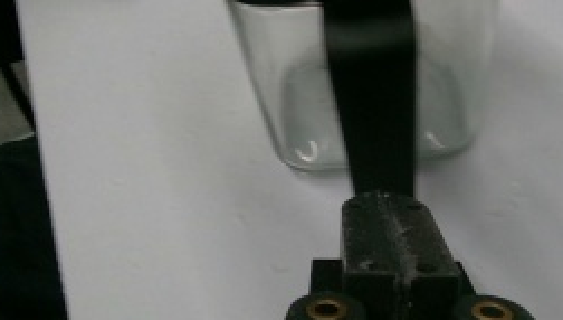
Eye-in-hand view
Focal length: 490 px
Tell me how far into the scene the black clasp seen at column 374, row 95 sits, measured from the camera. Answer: Approximately 0.110 metres.
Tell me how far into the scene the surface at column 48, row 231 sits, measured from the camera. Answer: Approximately 0.300 metres.
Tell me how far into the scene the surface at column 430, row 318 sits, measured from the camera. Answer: Approximately 0.069 metres.
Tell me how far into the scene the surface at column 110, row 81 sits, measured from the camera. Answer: Approximately 0.228 metres.
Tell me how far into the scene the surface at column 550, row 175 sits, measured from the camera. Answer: Approximately 0.147 metres.
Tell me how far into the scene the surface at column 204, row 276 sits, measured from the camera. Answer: Approximately 0.151 metres.
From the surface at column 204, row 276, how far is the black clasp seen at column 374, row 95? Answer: Best guess: 0.079 metres.
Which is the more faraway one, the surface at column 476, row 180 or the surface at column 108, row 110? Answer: That's the surface at column 108, row 110.
